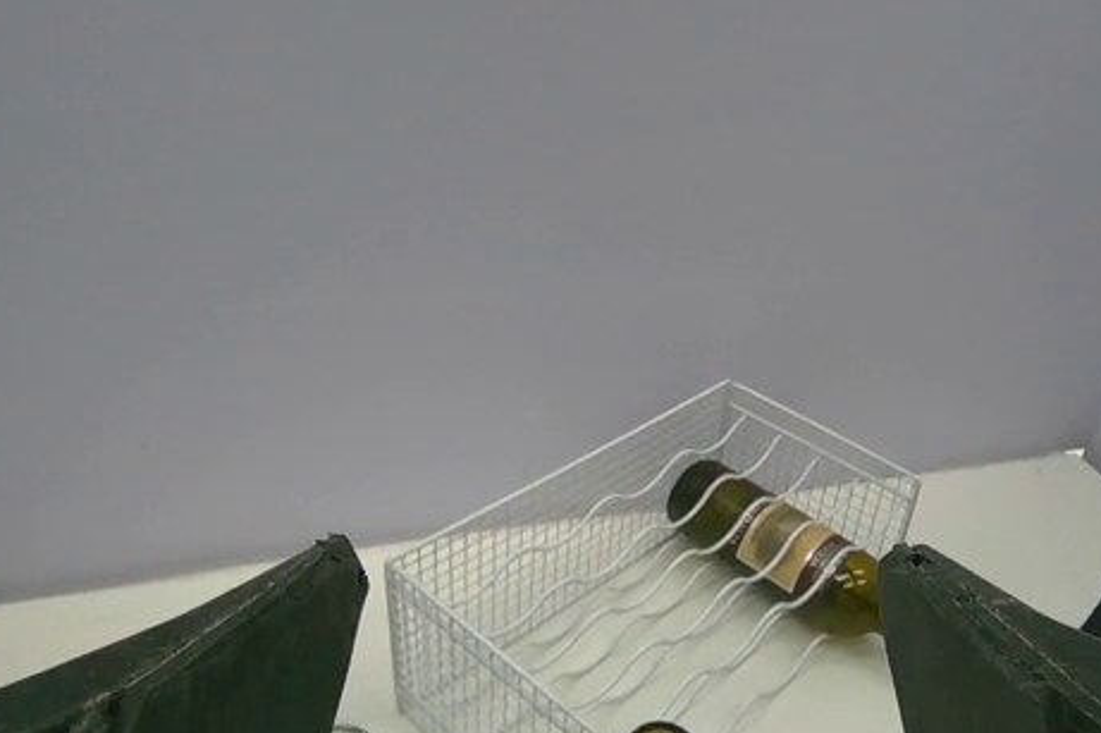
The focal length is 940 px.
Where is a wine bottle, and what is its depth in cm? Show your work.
Pixel: (765, 536)
Edge pixels: (764, 574), (804, 514)
Apparent size = √((804 − 764)² + (574 − 514)²) = 72 px
True size ≈ 6.1 cm
Depth = focal length × true size / apparent size = 940 × 6.1 / 72 = 79.6 cm
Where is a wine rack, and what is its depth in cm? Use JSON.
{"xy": [557, 619], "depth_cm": 78.2}
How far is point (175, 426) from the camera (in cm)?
71.7
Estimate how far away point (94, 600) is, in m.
0.753
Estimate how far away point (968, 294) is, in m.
0.915
